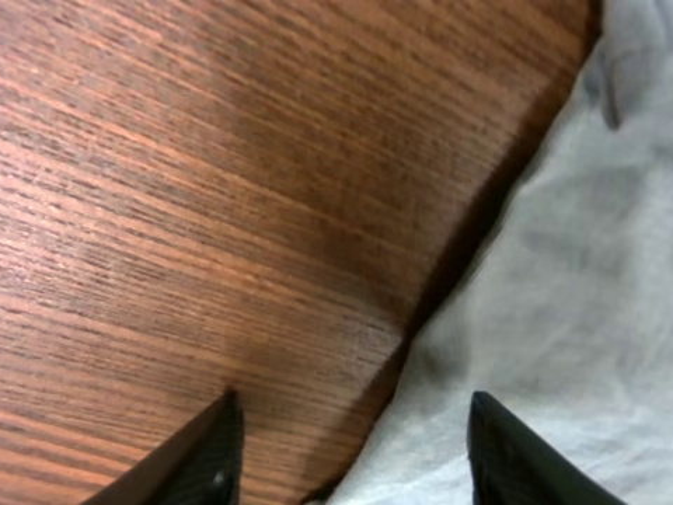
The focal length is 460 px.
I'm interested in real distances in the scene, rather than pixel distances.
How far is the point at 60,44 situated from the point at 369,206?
50mm

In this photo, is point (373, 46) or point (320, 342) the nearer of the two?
point (373, 46)

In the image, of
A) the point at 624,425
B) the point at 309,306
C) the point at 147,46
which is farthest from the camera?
the point at 624,425

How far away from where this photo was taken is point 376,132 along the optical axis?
0.240ft

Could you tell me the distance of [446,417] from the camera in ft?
0.342

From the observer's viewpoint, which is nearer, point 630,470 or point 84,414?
point 84,414

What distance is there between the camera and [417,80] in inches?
2.75

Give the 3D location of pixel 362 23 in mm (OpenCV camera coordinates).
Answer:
(4, -33, 65)

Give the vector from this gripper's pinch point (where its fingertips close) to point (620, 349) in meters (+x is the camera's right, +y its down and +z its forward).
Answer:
(0.062, -0.011, 0.007)

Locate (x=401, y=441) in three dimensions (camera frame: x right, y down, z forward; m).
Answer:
(0.015, 0.045, 0.107)

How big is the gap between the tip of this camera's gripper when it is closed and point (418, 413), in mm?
17

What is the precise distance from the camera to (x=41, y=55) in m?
0.064

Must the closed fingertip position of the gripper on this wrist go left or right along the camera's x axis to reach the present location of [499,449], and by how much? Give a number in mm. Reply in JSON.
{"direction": "right", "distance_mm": 21}

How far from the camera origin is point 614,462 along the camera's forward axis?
12.2cm

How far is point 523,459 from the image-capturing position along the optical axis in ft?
0.209

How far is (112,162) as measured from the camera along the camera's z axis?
7.1 cm

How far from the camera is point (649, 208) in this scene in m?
0.085

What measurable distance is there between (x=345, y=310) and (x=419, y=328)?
0.055 ft

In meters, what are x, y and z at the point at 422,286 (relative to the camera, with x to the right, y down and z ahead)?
(0.017, 0.007, 0.088)

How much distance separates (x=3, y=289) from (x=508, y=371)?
10.0 cm

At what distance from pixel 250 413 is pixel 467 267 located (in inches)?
2.19

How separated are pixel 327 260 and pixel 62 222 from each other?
0.044 m

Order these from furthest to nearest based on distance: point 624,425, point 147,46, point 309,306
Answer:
point 624,425 > point 309,306 > point 147,46

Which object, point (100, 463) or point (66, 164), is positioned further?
point (100, 463)

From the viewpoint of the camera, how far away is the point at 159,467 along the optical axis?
6.4 cm

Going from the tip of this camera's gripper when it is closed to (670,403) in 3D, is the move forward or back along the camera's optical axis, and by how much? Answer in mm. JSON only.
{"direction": "forward", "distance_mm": 18}
